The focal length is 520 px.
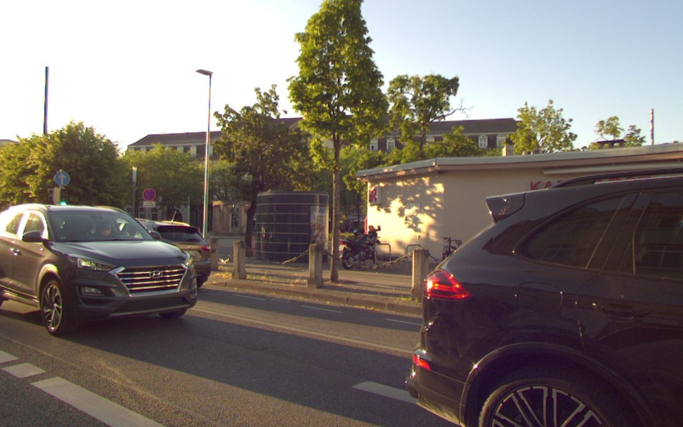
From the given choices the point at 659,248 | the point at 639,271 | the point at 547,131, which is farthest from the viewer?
the point at 547,131

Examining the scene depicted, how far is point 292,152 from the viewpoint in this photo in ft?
80.5

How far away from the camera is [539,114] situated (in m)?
34.1

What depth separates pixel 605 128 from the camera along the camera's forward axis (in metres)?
40.3

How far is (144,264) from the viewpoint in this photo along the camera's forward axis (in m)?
6.35

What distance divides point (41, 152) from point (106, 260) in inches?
1113

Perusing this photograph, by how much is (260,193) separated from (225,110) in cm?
409

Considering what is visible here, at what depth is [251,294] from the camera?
39.5 feet

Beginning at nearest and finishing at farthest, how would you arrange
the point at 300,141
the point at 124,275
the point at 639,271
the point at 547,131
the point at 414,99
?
1. the point at 639,271
2. the point at 124,275
3. the point at 300,141
4. the point at 414,99
5. the point at 547,131

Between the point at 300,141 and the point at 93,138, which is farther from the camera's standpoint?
the point at 93,138

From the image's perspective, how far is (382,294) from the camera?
1131 cm

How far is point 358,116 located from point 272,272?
5802 millimetres

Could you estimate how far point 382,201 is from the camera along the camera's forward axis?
77.4ft

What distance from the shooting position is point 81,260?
20.2 ft

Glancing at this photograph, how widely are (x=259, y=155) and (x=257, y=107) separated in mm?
3567

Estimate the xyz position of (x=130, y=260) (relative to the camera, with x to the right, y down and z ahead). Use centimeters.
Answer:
(-264, 57, 637)

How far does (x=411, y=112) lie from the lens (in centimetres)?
2880

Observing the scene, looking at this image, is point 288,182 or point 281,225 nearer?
point 281,225

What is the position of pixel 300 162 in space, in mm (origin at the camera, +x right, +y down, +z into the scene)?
(-2221, -2633, 27319)

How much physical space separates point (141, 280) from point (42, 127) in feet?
97.8

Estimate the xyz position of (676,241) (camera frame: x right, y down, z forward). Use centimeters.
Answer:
(159, 13, 254)

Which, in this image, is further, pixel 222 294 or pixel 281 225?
pixel 281 225

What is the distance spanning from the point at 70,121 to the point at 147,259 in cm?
2853
